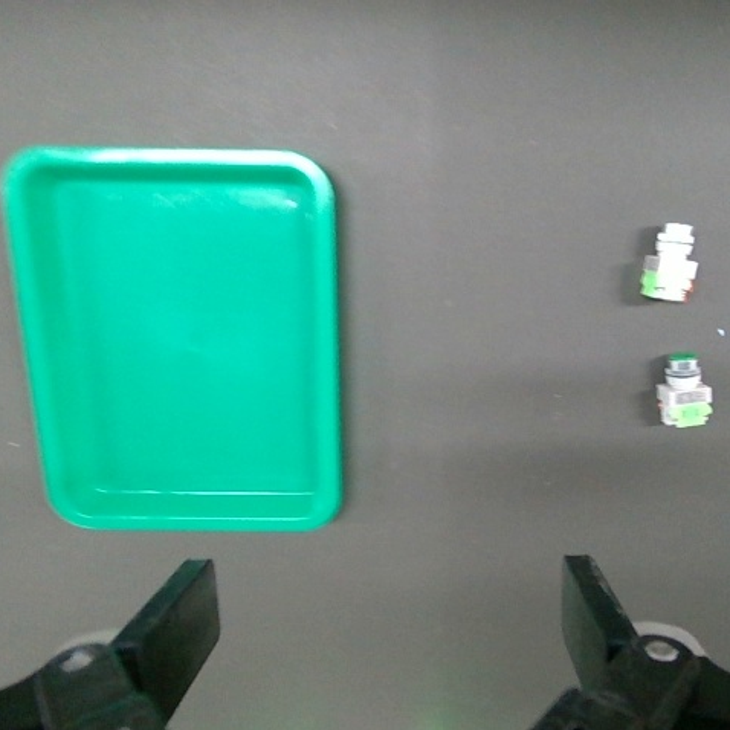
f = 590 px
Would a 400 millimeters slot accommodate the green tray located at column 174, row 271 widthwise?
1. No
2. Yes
2

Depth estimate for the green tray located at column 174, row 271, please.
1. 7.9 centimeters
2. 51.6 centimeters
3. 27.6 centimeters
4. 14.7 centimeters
2

